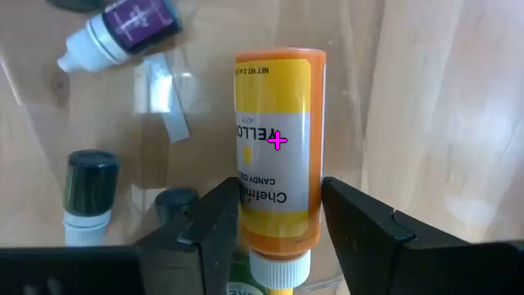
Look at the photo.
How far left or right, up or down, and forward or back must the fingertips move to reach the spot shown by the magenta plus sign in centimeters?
left: 0.5 cm; up: 2.6 cm; back: 1.0 cm
